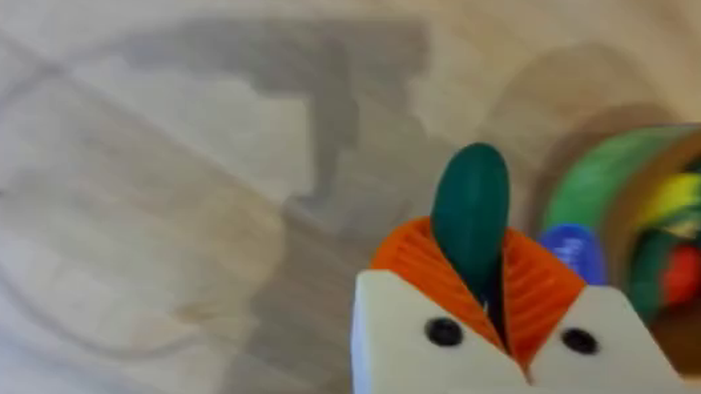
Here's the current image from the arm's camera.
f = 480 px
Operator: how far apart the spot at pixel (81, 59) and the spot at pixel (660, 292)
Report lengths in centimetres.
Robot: Close to 33.7 cm.
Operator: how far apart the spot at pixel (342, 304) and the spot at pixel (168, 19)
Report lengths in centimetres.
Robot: Close to 19.5 cm.
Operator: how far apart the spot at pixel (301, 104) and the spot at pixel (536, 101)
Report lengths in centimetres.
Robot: Close to 14.9 cm.
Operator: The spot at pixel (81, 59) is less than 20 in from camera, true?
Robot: yes
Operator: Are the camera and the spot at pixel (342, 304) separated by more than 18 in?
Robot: no
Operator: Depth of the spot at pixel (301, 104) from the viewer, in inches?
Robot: Roughly 11.1 in from the viewpoint.
